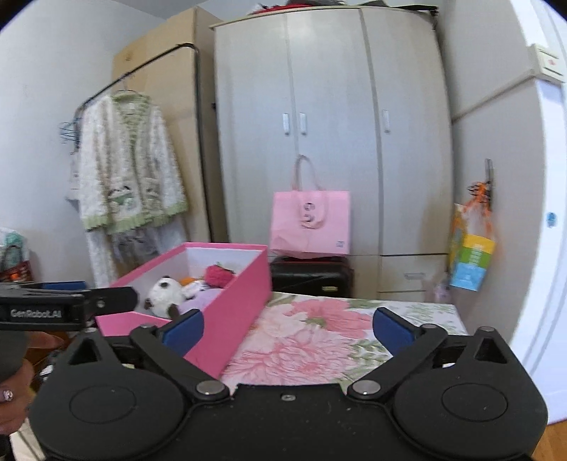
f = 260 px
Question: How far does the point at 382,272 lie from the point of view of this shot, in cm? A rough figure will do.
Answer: 117 cm.

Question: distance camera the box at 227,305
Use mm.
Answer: 351 mm.

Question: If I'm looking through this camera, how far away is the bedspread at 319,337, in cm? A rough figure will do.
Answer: 41 cm.

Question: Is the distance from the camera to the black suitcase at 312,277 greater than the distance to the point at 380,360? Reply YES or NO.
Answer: YES.

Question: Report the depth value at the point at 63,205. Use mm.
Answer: 1140 mm.

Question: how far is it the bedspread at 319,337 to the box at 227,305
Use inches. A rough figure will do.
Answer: 6 in.

